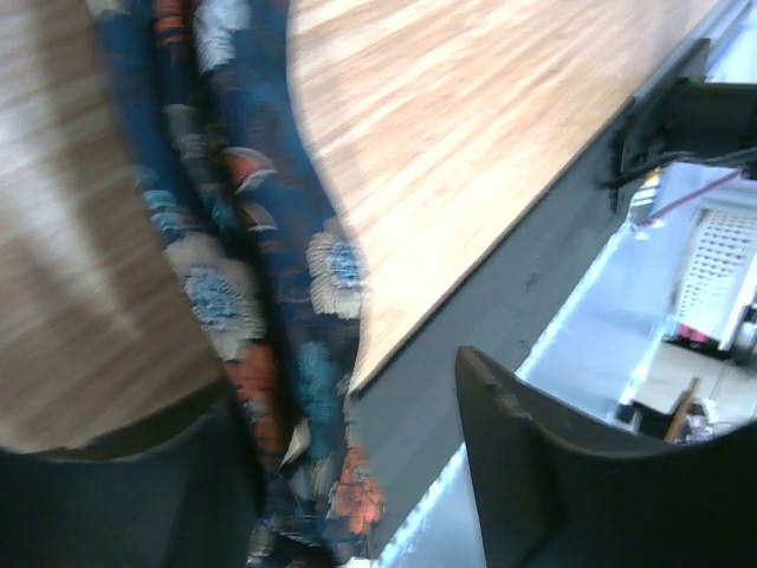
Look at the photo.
Operator: What is the current distance between the fingertips and the navy floral fabric necktie seen at (264, 259), in cm?
Robot: Approximately 6.2 cm.
